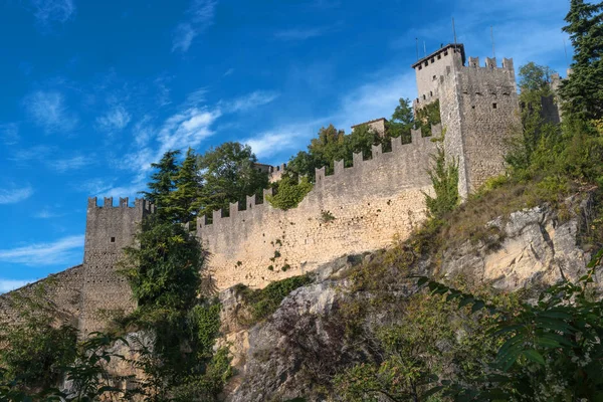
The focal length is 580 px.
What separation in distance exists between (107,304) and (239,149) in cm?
1840

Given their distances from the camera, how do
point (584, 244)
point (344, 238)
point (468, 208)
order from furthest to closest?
point (344, 238) > point (468, 208) > point (584, 244)

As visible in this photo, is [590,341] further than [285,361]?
No

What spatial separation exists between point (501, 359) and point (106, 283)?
103 feet

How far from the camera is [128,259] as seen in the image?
32.2m

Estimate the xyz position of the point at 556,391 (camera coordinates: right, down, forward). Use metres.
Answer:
(1.53, 1.14, 3.48)

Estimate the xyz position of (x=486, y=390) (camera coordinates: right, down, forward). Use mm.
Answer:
(1303, 1331, 4082)

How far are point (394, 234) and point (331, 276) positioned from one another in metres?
3.53

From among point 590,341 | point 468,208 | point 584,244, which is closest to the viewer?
point 590,341

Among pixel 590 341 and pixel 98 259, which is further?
pixel 98 259

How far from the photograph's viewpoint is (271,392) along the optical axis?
2378 cm

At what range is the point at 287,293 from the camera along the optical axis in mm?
27922

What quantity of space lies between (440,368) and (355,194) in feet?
52.1

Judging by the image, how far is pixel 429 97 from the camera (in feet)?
190

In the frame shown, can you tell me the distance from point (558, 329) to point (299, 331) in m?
22.0

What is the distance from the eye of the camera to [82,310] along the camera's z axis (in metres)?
31.4

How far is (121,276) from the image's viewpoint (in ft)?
105

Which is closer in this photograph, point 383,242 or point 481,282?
point 481,282

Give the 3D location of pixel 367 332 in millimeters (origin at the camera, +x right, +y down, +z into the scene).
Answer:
(2526, 5034, 22297)

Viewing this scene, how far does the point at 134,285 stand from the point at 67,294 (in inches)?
147

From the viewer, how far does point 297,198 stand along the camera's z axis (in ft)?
99.6

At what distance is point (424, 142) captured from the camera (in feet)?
89.6

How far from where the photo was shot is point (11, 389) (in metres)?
4.19
